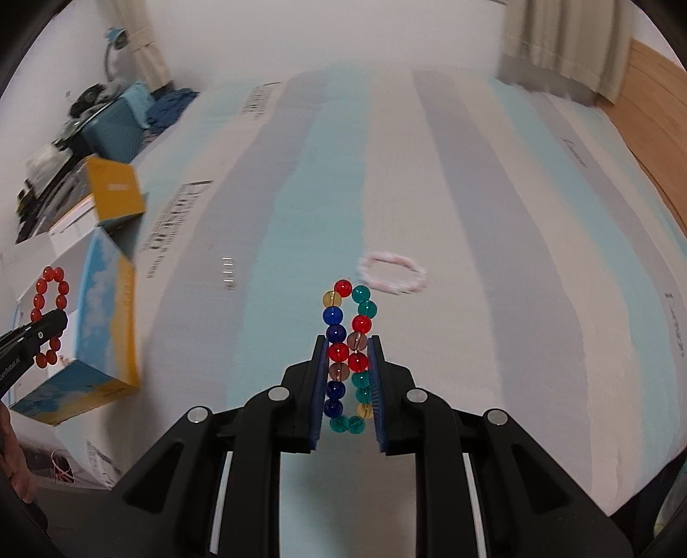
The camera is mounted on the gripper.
How much further from the camera does the point at column 363, row 496 appear to be than the point at column 276, row 403 in cm? Roughly is fine. Answer: 12 centimeters.
From the viewpoint of this shot, is the point at column 176, row 210 under 70 centimeters away? Answer: Yes.
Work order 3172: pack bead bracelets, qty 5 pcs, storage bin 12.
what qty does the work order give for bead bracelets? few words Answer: 5 pcs
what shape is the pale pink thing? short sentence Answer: It is a ring, roughly oval as seen here.
Need depth of the point at column 207, row 364 from the camera. Measure in cm. Roughly is fine. Answer: 27 centimeters.
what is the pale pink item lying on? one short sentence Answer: It is lying on the striped sheet.
Which is farther away in this picture, the striped bedsheet @ column 472, row 193 or the point at column 173, row 409? Answer: The striped bedsheet @ column 472, row 193.
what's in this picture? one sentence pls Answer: A black gripper holds a multicoloured beaded bracelet above a striped sheet, with a pale pink ring lying on the sheet, an open box at the left and part of another gripper holding red beads.
